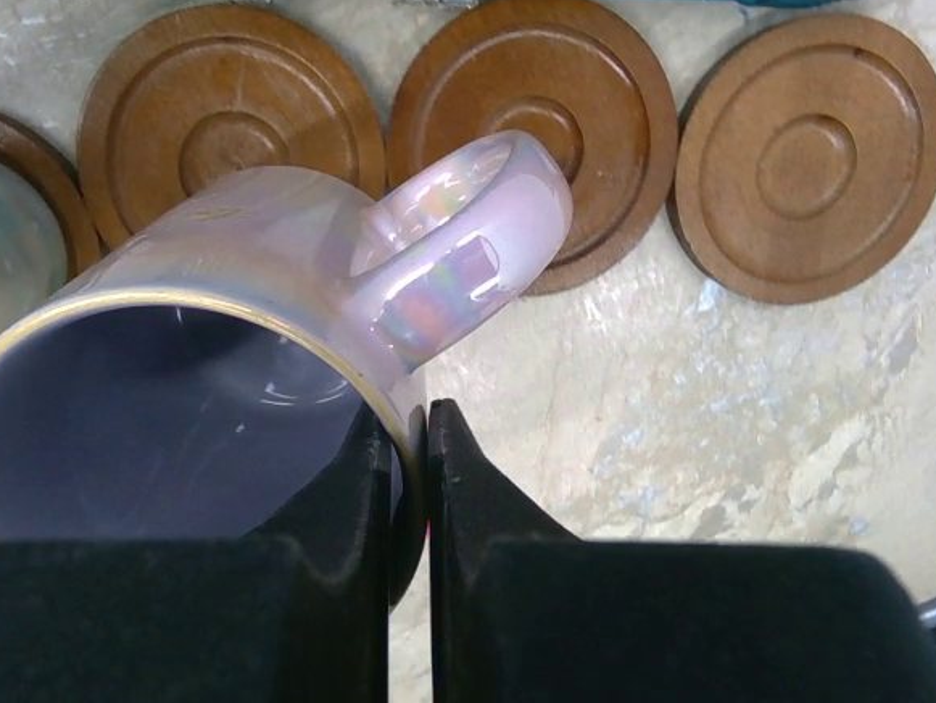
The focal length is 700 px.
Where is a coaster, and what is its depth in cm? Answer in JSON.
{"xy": [811, 160], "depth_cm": 27.2}
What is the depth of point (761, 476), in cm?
32.4
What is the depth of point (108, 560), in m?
0.03
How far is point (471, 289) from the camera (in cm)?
13.5
